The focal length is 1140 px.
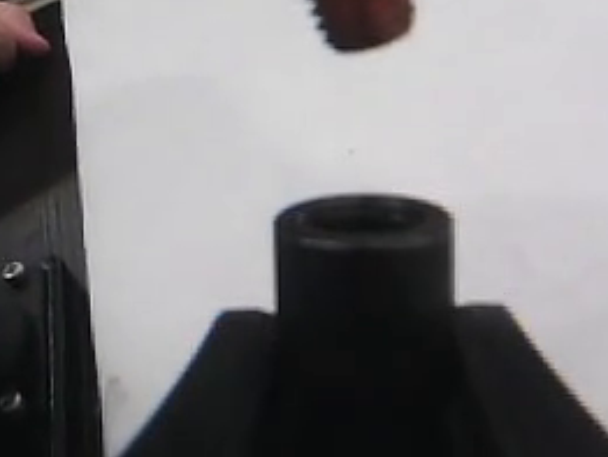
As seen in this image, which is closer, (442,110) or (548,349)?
(548,349)

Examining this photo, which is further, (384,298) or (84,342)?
(84,342)

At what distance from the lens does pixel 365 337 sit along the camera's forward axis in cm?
10.9

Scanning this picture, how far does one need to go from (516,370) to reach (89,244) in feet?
1.289

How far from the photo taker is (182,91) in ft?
1.771

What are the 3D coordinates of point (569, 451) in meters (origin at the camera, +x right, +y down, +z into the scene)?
(0.020, 0.017, 0.088)

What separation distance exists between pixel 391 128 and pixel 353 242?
1.122 ft

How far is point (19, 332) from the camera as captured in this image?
0.421 meters

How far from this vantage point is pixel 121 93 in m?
0.562

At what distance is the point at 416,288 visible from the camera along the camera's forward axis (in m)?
0.110

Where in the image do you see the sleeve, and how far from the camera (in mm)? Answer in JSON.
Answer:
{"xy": [360, 267], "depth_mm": 109}

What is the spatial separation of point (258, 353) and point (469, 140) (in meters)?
0.325

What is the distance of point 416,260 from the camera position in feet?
0.361

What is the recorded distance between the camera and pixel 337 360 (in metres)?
0.110

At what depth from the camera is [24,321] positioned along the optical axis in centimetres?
42.9

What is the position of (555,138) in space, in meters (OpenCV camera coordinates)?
(0.090, -0.032, 0.402)

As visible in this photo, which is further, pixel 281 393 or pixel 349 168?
pixel 349 168
